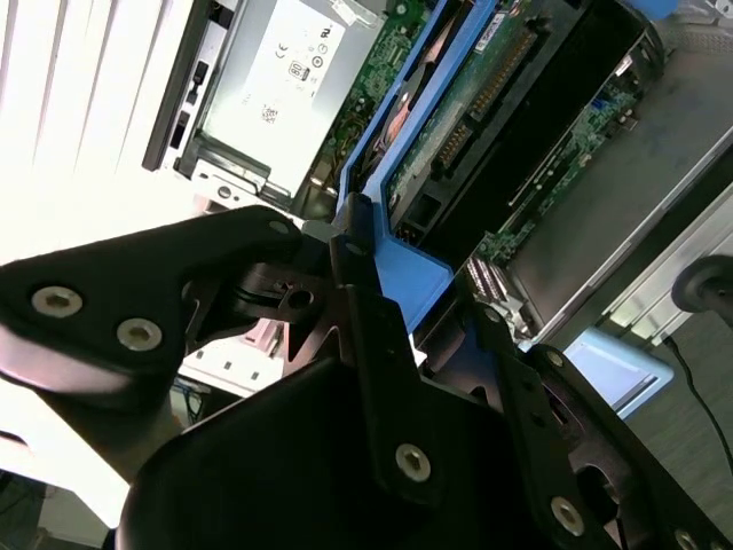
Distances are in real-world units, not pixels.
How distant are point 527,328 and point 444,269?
31.1 cm

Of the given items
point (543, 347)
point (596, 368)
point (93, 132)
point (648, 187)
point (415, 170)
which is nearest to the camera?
point (543, 347)

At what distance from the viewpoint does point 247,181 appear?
31.2 cm

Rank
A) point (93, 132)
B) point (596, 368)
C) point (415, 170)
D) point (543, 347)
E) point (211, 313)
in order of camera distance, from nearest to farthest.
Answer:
point (211, 313) < point (543, 347) < point (415, 170) < point (93, 132) < point (596, 368)

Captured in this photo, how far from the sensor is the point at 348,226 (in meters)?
0.134

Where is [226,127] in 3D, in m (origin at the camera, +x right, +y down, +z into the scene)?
(-0.094, -0.097, 0.303)

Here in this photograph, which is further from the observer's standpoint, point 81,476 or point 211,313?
point 211,313

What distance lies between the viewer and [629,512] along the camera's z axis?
0.087 metres

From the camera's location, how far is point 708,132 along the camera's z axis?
0.321 m

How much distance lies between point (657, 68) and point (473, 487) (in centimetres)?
41.4

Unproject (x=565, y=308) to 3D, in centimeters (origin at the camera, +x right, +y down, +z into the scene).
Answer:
(16.3, 3.0, 36.9)

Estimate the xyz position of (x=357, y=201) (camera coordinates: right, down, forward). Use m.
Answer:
(-0.003, -0.024, 0.152)

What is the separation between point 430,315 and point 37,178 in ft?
1.720

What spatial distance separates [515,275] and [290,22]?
340 mm

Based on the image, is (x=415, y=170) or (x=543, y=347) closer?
(x=543, y=347)

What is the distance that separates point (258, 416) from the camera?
0.225 feet

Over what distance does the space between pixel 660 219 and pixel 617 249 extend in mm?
35

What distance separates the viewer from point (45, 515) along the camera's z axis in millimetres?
2035

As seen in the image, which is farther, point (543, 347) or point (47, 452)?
point (543, 347)

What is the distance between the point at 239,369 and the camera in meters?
0.625

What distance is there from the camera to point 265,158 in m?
0.315

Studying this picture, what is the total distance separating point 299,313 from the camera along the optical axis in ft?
0.360

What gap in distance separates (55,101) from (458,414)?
1.708 ft
